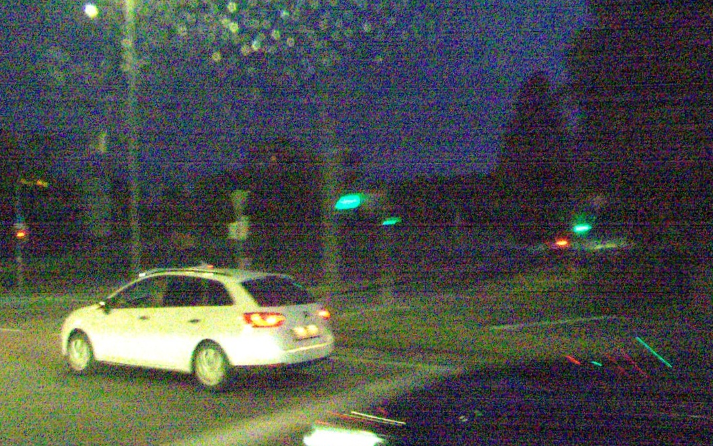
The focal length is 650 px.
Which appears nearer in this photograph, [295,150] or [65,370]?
[65,370]

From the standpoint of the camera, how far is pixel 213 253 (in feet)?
163

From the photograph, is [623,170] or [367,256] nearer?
[623,170]

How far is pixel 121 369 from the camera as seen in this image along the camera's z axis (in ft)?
30.2

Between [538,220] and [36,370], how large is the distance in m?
27.3

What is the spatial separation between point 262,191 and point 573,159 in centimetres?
3299

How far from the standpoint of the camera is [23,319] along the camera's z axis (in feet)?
58.3

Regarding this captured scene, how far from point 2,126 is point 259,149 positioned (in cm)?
2269

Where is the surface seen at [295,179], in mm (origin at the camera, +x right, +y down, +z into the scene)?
(-6124, -4144, 65822)

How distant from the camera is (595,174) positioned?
24731 mm

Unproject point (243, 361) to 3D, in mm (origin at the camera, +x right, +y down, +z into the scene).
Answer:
(-1283, 1503, 7293)

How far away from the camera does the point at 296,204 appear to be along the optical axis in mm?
65608

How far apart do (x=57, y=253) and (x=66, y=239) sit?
261 cm

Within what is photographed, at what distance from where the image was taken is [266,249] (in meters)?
55.4

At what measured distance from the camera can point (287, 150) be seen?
212 ft

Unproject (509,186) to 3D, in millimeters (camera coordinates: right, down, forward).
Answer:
(7728, -1777, 33189)

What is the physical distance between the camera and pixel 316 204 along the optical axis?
6541 centimetres

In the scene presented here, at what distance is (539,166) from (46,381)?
27.9 meters

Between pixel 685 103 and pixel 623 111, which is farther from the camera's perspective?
pixel 623 111

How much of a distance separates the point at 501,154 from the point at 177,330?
98.6 feet

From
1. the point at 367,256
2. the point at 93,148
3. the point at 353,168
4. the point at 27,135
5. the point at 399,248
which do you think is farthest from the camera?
the point at 399,248

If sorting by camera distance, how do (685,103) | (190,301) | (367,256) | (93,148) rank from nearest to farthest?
(190,301) < (685,103) < (93,148) < (367,256)

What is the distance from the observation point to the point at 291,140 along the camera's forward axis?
6502cm
